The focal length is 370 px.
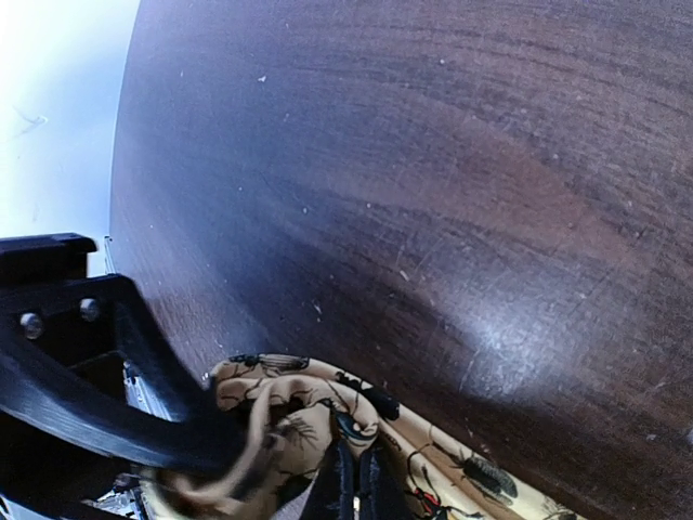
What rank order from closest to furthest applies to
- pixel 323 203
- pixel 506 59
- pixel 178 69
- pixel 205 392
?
pixel 506 59 → pixel 205 392 → pixel 323 203 → pixel 178 69

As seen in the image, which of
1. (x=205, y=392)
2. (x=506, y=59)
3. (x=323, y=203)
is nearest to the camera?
(x=506, y=59)

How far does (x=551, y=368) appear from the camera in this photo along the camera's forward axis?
2.40 inches

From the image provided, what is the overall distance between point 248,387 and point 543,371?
0.080 meters

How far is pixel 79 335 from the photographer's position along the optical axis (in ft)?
0.277

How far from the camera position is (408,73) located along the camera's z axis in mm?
80

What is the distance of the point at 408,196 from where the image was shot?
8.4 cm

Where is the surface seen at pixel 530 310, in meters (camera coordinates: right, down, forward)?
(0.034, 0.010, 0.064)

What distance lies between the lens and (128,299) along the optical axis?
10.0cm

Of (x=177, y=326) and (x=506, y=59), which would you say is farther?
(x=177, y=326)

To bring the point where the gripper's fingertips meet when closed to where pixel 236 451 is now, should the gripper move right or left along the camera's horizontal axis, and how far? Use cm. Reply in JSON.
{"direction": "left", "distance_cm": 2.8}

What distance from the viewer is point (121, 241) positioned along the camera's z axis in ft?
1.353

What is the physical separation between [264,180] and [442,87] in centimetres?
7.6

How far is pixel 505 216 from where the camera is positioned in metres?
0.067

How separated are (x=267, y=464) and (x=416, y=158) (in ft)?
0.268

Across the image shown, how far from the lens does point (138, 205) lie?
0.310m

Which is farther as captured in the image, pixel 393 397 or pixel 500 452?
pixel 393 397

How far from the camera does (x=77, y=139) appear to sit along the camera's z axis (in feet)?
1.496

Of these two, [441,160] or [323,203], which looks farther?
[323,203]

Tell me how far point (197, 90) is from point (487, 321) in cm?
19.3

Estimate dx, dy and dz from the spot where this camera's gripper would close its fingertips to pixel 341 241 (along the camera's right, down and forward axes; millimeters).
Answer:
(-5, -59, 9)

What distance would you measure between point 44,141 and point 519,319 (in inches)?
26.33

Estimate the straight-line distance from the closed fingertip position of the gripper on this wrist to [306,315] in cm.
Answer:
4.6

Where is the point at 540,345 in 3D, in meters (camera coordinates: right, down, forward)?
(0.036, 0.017, 0.062)

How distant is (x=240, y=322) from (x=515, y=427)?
119 mm

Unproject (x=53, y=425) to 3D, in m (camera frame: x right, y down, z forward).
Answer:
(-0.067, 0.038, 0.058)

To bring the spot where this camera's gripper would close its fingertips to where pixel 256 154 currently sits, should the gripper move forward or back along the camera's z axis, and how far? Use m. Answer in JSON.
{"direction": "forward", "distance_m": 0.041}
